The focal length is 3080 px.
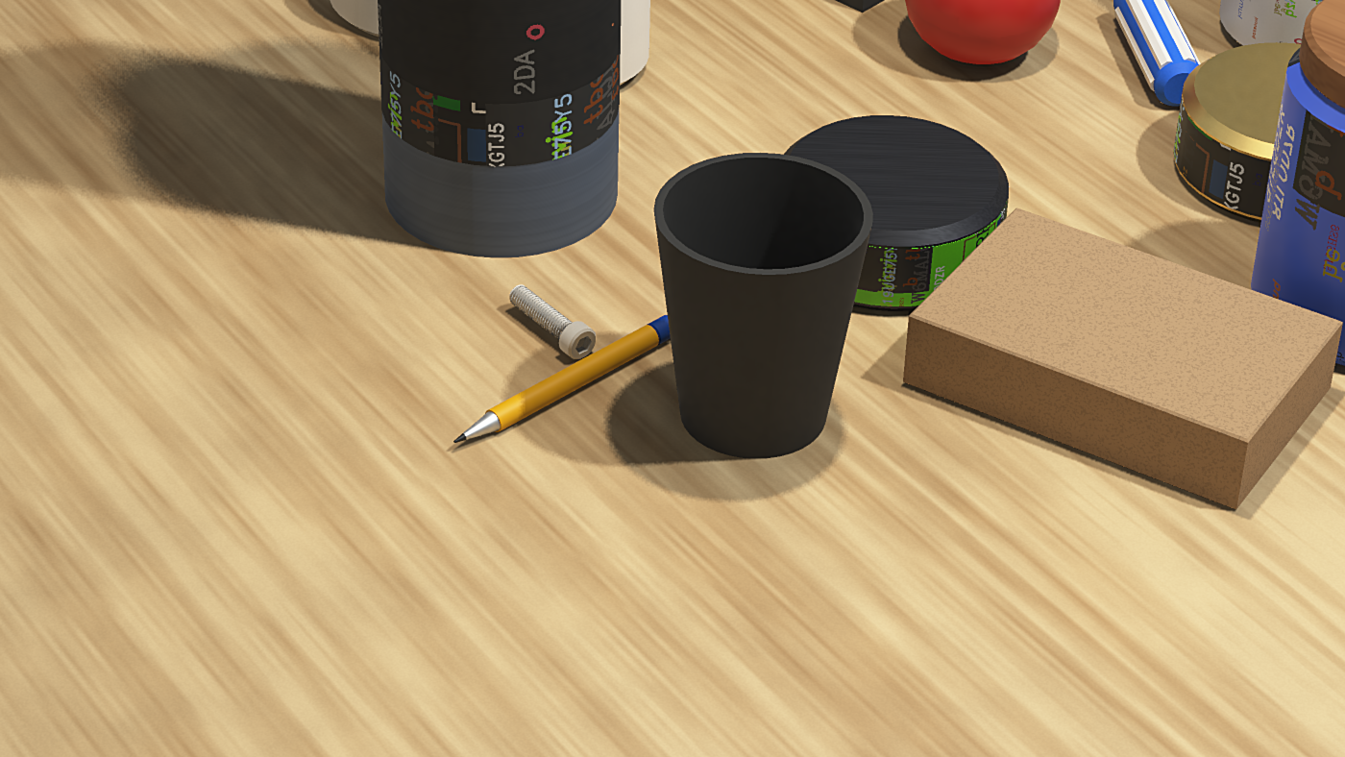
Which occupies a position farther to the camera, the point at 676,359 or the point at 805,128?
the point at 805,128

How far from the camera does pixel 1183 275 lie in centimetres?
107.9

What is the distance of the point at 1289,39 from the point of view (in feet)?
4.054

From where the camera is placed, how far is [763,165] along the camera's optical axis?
1036 millimetres

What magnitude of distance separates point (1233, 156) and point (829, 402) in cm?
20.7

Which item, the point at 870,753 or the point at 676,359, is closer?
the point at 870,753

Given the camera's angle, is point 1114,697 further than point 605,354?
No

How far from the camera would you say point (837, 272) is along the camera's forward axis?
99.0cm

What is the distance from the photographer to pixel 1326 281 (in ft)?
3.500

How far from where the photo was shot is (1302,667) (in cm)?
96.1

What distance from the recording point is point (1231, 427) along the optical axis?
1.009m

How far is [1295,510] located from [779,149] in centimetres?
27.2

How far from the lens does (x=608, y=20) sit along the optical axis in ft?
3.603

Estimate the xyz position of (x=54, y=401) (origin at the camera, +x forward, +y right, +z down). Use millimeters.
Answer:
(1054, -212, 8)

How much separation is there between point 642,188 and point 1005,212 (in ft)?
0.470

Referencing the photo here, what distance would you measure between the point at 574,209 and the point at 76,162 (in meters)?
0.197

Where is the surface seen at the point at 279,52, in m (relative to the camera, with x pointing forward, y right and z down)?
(1.242, -0.159, -0.132)
